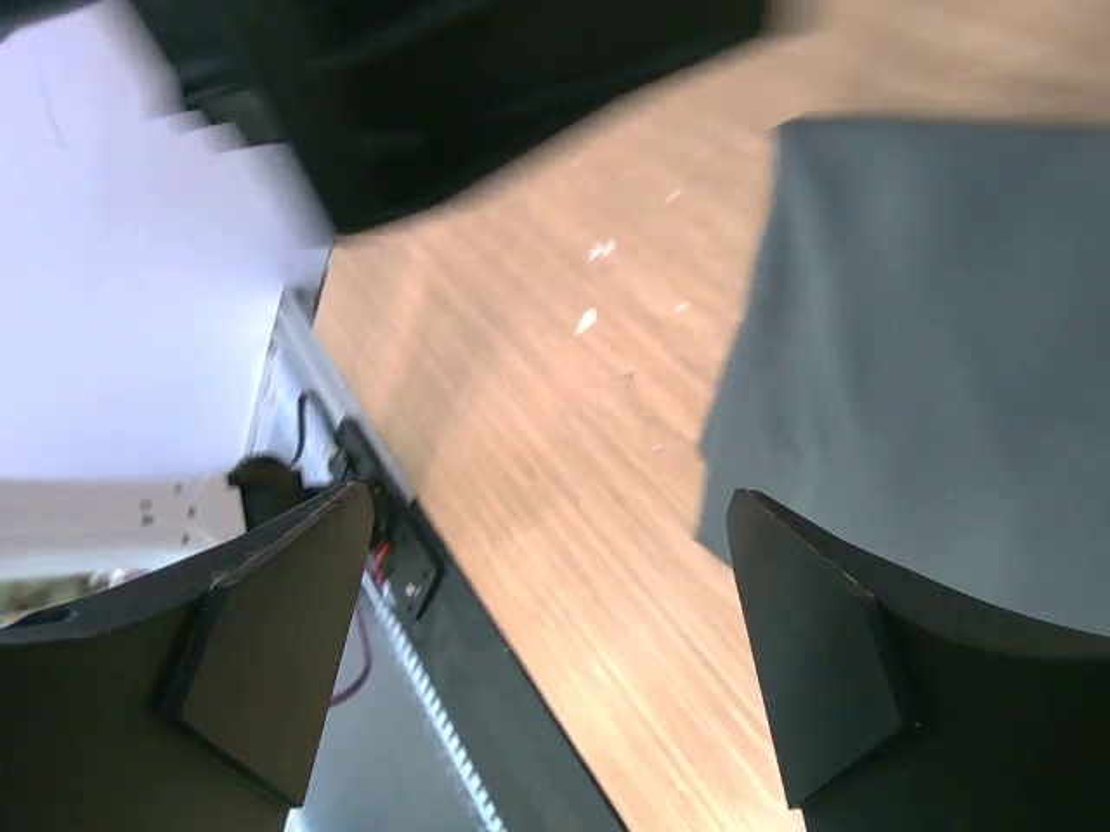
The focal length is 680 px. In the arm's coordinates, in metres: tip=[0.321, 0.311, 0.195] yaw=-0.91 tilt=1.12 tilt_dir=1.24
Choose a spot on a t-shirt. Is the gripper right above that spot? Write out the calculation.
T-shirt: pixel (937, 382)
Going straight down, the gripper lands at: (884, 457)
Offset right in the picture ≈ 0.021 m
Offset up in the picture ≈ 0.030 m
Picture right, in the arm's axes = (cos(yaw), sin(yaw)) = (cos(-0.91), sin(-0.91)) = (0.614, -0.790)
Picture up, in the arm's axes = (-sin(yaw), cos(yaw)) = (0.790, 0.614)
Move = offset right × picture right + offset up × picture up = 0.021 × (0.614, -0.790) + 0.030 × (0.790, 0.614) = (0.037, 0.002) m
New position = tip + move = (0.321, 0.311) + (0.037, 0.002) = (0.358, 0.313) m
Distance to move = √(0.037² + 0.002²) = 0.037 m
Lined up (within 0.02 m)? 0.037 ≥ 0.02, so no
